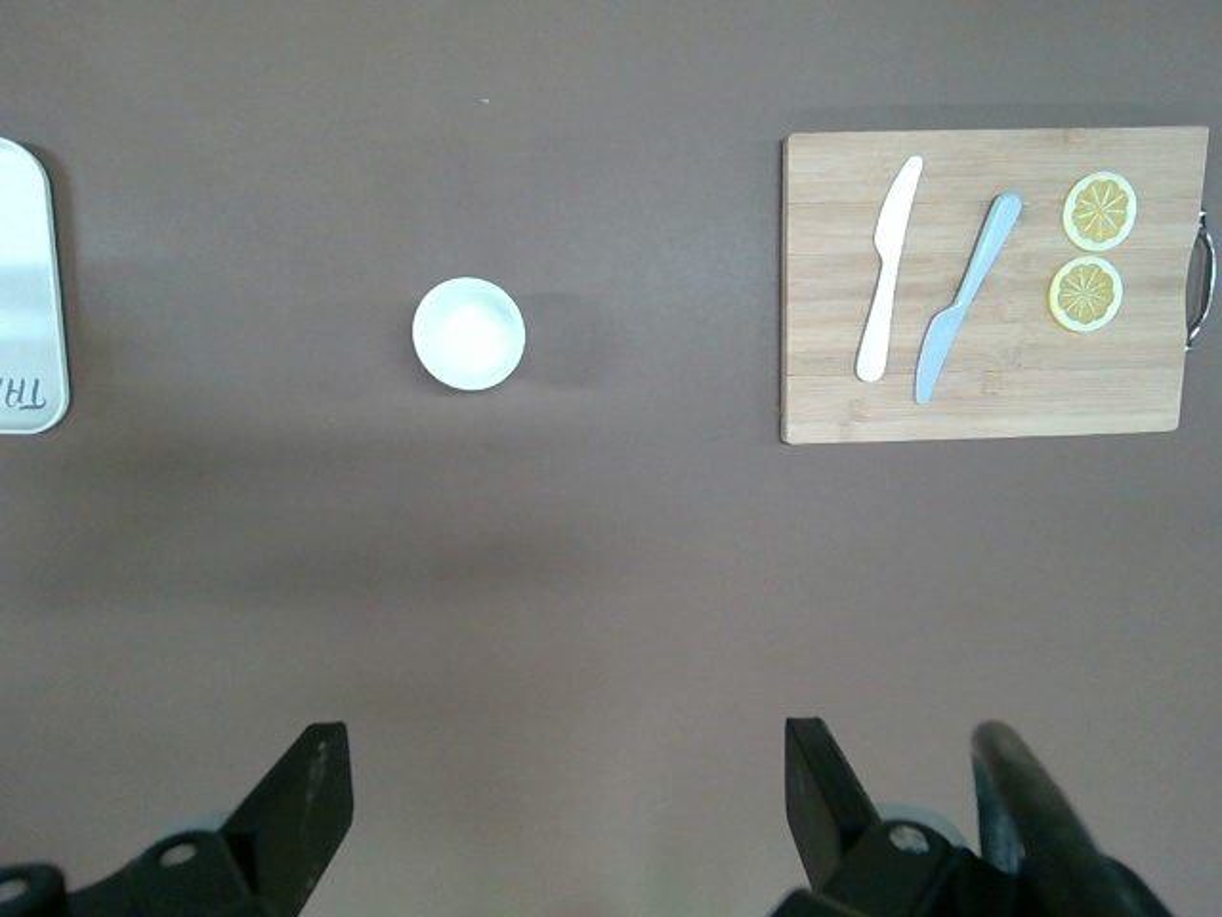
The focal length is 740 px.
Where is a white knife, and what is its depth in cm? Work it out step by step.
Location: (892, 218)
Endpoints: (865, 381), (905, 163)
Size in the image = √((905 - 865)² + (381 - 163)²) = 222 px
True size ≈ 16.7 cm
Distance = focal length × true size / size in the image = 740 × 16.7 / 222 = 55.7 cm
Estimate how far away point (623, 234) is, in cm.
57.5
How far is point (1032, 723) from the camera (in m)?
0.65
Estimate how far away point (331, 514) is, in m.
0.60
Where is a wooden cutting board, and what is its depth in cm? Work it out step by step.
Location: (1020, 377)
Endpoints: (783, 288), (1184, 281)
Size in the image = √((1184 - 783)² + (288 - 281)²) = 401 px
True size ≈ 32.5 cm
Distance = focal length × true size / size in the image = 740 × 32.5 / 401 = 60.0 cm
